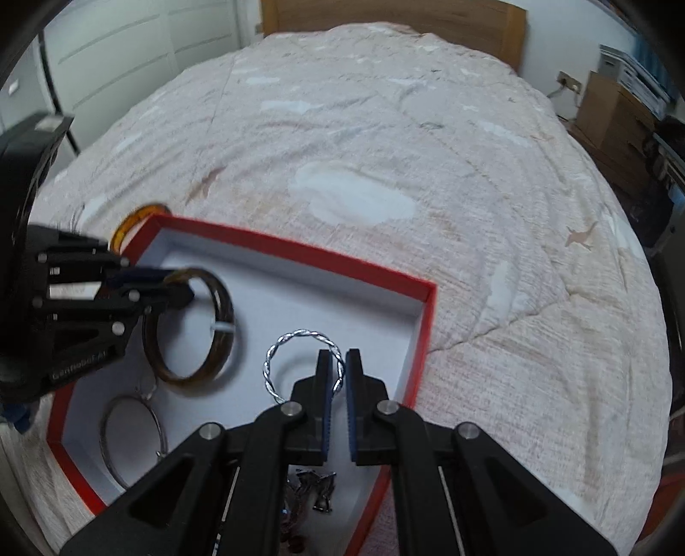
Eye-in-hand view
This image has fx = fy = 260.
What distance is the surface at (309, 495) from the camera at? A rough figure will do. Tell me briefly.
Answer: Maybe 10 cm.
Estimate the camera's range to the surface at (252, 299). A rough figure will do. Tell me briefly.
Answer: Maybe 16 cm.
How far off is the surface at (252, 299) from the surface at (309, 495)? A rough figure will do. Tell me briefly.
Answer: Just about 12 cm.
